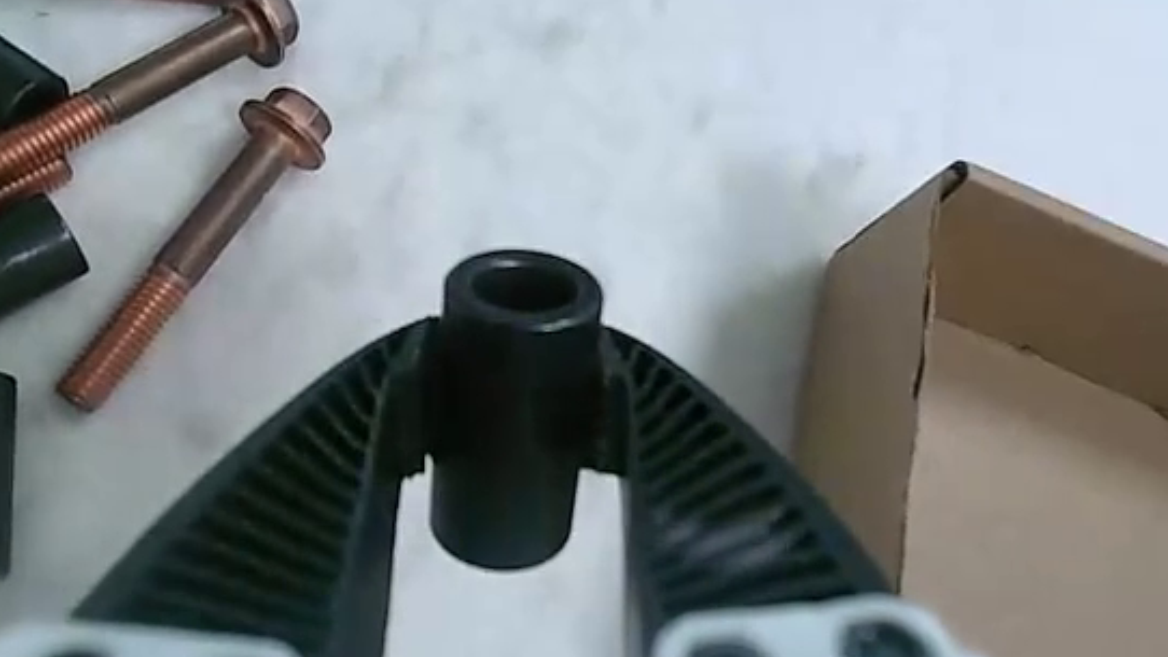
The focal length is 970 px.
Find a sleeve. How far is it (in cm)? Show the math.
Position in the image: (513, 440)
Opposite edges: (516, 250), (516, 569)
Size in pixels = 569 − 250 = 319 px
Physical size ≈ 4.3 cm
Depth = focal length × physical size ÷ size in pixels = 970 × 4.3 ÷ 319 = 13.1 cm
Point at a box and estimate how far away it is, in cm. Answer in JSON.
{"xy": [865, 388], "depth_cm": 20.0}
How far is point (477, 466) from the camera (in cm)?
12.5
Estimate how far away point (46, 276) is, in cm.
19.7
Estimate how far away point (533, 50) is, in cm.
26.0
